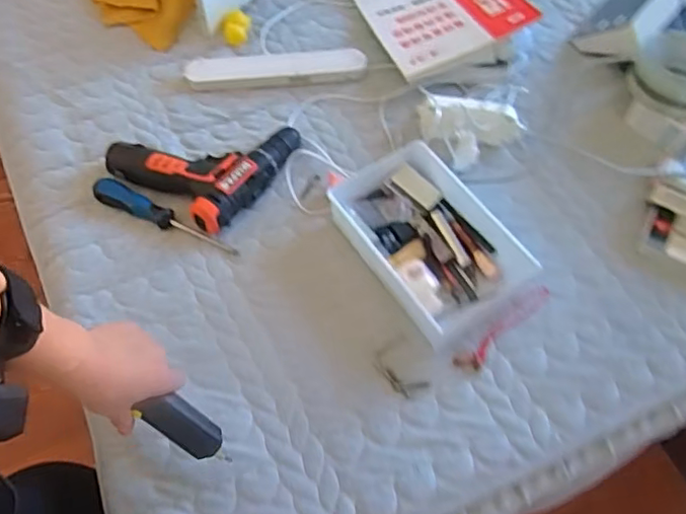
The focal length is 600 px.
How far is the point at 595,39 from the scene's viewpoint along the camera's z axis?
0.861 m

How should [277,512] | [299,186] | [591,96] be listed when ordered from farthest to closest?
[591,96]
[299,186]
[277,512]

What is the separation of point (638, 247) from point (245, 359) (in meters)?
0.499

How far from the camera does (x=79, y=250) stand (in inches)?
28.24

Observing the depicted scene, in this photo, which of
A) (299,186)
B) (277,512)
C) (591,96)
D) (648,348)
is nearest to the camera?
(277,512)

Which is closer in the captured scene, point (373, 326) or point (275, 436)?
point (275, 436)

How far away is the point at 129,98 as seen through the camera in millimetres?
833

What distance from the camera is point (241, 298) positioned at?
2.307 ft

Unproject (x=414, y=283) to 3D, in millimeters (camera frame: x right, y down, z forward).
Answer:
(83, 30, 686)

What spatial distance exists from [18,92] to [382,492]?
70.9 centimetres

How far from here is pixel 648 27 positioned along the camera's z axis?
824 mm

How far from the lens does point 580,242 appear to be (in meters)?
0.737

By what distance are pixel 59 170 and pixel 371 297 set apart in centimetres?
43.8

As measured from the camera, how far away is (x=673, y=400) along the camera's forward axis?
2.118 feet

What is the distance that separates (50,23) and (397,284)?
2.142 feet

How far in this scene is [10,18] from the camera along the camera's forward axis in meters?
0.871

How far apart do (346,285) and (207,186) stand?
0.211 metres

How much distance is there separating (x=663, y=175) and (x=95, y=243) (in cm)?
70.5

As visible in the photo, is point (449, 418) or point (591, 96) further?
point (591, 96)

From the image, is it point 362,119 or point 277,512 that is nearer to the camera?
point 277,512

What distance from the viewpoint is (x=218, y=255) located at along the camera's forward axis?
726 mm

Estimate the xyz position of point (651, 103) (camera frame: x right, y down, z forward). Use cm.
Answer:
(40.9, -20.3, 79.1)

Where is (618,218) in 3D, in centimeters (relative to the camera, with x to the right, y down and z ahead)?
(35.1, -4.9, 75.9)
